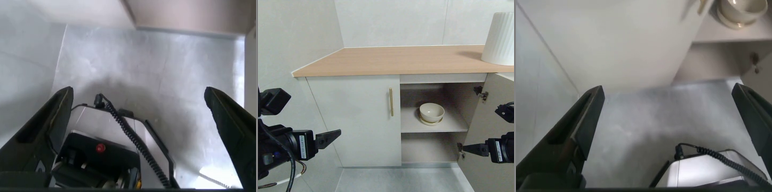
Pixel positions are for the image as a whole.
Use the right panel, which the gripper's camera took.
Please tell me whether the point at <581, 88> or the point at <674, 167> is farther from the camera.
The point at <581, 88>
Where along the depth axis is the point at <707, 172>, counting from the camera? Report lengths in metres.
Approx. 0.562 m
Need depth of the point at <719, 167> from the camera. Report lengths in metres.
Approx. 0.569 m
